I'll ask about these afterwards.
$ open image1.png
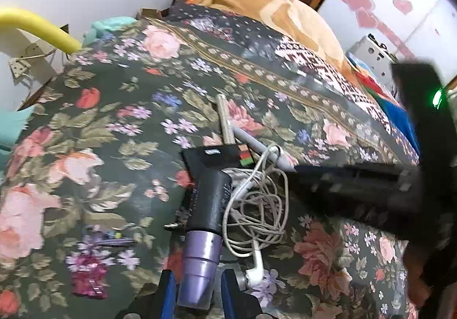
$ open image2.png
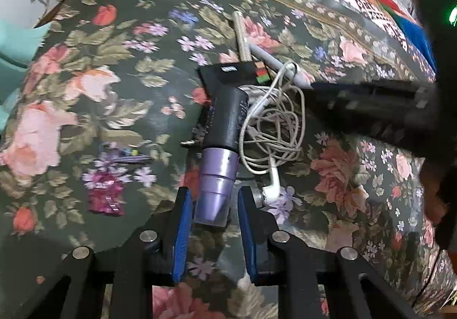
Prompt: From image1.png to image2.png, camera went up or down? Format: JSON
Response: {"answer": "down"}

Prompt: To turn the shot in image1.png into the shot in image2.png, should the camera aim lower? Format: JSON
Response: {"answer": "yes"}

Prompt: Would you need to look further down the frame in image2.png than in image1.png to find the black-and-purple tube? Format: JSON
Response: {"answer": "no"}

